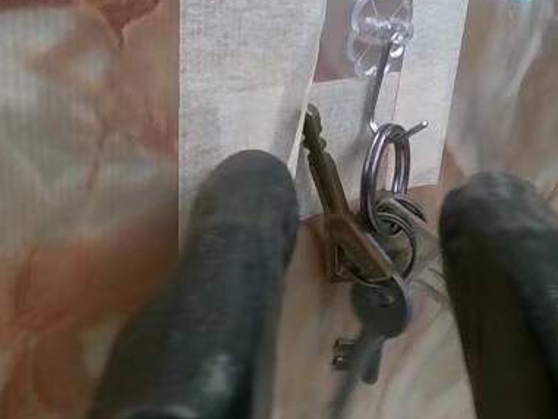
Query: Is the distance from the camera to point (160, 112) greater than the distance to the hook at (382, 72)?
Result: no
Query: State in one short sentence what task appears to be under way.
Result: The gripper seems to be reaching for the keys hanging from a hook.
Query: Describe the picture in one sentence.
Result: Two dark gripper fingers flank a brass-coloured key and a grey key on metal rings, hanging from a hook on a clear mount in front of a marble-patterned surface with off-white strips.
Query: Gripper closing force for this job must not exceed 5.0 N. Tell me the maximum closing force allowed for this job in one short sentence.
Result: The maximum closing force allowed is 5.0 N.
Query: distance from camera to point (5, 235)? Tell me briefly.
Result: That's 0.090 m.
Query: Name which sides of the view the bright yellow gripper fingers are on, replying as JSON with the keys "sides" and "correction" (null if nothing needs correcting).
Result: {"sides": ["left", "right"], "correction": "The gripper fingers are dark, nearly black, not bright yellow."}
